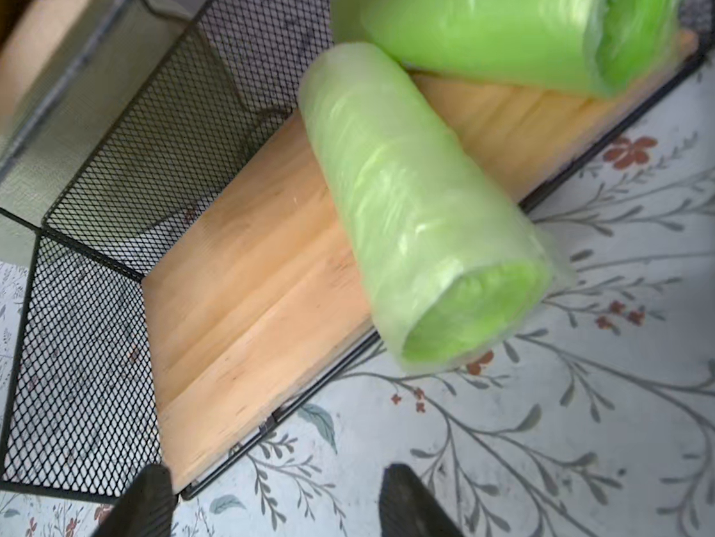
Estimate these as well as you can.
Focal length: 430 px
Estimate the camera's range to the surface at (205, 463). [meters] Approximately 0.213 meters.
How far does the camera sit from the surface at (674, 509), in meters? Approximately 0.142 meters.
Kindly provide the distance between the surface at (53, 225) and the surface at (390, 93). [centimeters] Approximately 23.5 centimeters.
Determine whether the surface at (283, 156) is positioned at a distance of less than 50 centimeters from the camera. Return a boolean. True
